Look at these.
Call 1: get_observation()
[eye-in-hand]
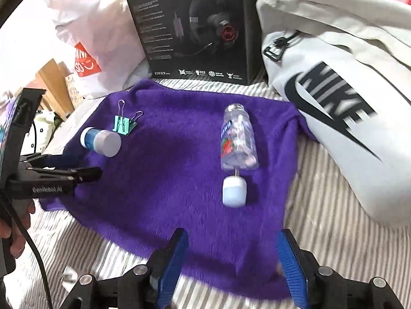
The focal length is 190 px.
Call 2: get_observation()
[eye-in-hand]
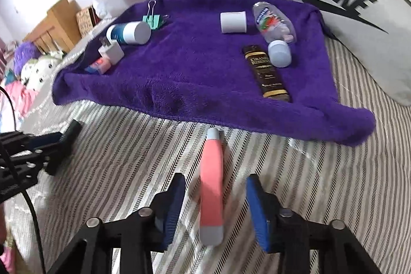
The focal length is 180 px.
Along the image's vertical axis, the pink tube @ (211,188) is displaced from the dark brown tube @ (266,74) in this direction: down.
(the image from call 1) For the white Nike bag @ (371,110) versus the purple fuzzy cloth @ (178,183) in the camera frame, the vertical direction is up.
